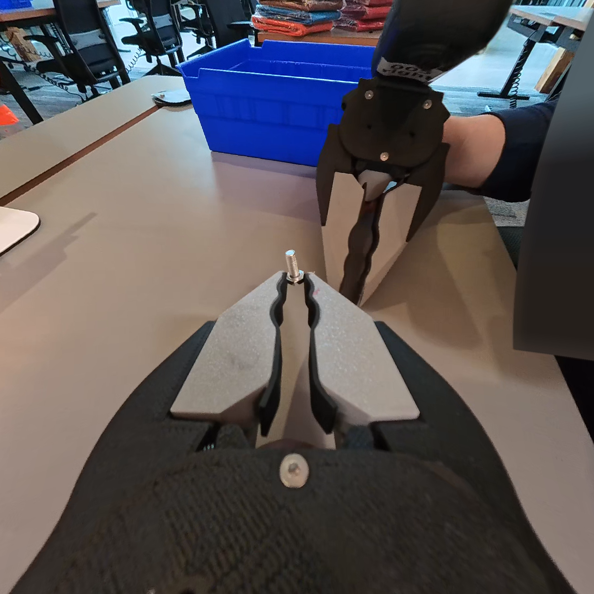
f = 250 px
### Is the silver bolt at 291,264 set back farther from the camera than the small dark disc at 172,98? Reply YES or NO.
NO

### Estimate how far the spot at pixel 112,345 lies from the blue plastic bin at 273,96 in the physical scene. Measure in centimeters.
32.6 cm

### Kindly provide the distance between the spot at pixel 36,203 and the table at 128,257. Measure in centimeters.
18.0 cm

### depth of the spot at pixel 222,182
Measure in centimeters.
34.3 cm

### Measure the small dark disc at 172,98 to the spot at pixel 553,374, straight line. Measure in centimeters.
74.7 cm

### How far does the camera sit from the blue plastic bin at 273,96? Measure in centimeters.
30.6 cm

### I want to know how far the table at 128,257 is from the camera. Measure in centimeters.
25.3 cm

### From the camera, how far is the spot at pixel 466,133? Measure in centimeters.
25.2 cm

